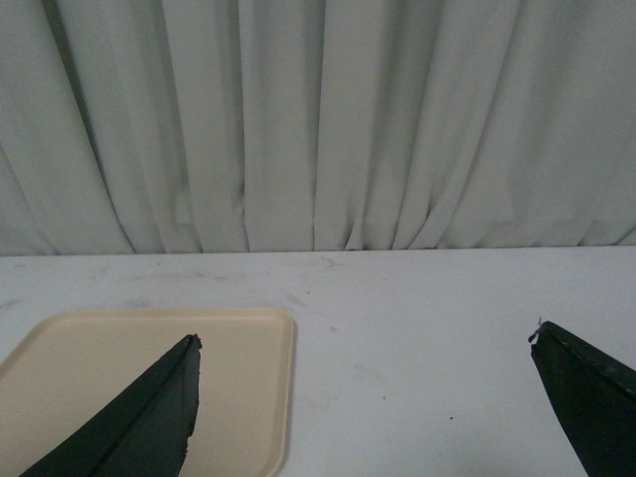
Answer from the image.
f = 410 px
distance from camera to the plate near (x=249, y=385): 40.8 cm
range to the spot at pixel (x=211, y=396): 39.7 cm
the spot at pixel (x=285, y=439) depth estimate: 35.3 cm
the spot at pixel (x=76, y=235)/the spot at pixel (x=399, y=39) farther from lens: The spot at pixel (x=76, y=235)
